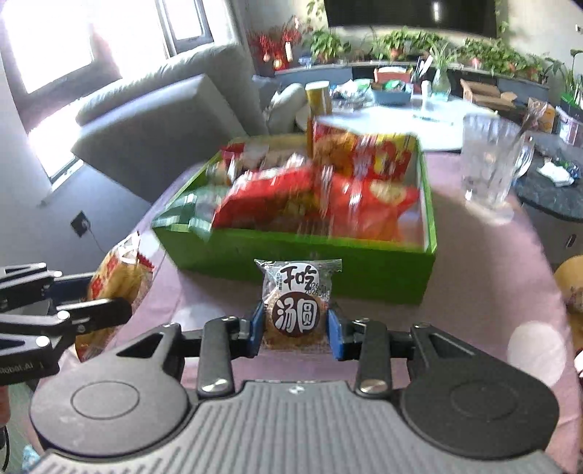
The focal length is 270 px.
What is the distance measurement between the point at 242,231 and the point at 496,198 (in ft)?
1.014

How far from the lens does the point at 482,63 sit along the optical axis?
1.479 meters

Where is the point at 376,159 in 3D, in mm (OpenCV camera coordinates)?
(94, -94, 289)

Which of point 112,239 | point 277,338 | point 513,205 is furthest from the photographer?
point 112,239

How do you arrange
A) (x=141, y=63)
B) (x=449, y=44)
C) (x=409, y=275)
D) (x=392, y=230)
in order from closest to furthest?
(x=409, y=275) < (x=392, y=230) < (x=141, y=63) < (x=449, y=44)

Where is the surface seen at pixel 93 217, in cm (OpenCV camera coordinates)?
(-88.7, -11.1, 94.8)

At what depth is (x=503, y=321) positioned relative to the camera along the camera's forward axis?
17.8cm

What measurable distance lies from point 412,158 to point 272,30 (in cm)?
233.1

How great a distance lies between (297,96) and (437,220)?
33.42 inches

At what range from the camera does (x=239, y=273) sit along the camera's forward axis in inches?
10.41

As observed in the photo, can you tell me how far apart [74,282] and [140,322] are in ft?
0.407

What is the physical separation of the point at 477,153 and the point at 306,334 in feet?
0.959

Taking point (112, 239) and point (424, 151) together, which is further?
point (112, 239)

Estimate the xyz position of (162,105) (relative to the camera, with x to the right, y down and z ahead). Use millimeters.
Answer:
(-280, -291, 472)

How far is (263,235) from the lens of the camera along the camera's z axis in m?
0.215

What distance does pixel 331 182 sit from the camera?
0.254 m

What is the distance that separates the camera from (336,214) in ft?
0.753

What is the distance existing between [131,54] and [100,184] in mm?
869

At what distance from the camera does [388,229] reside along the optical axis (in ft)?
0.704

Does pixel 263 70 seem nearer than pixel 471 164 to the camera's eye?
No

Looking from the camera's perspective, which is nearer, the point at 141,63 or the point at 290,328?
the point at 290,328

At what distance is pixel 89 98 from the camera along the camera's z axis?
1.808 feet

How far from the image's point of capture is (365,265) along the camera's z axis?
0.200 metres
